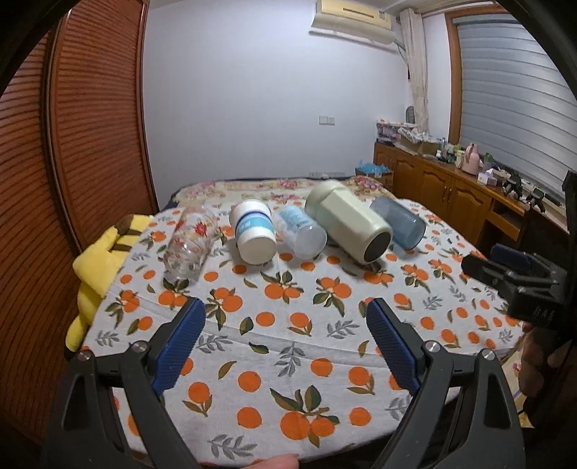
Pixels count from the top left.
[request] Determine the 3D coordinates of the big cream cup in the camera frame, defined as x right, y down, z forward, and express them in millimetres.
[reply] [86, -19, 301]
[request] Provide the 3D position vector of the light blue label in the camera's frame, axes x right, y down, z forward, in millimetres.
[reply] [10, -32, 325]
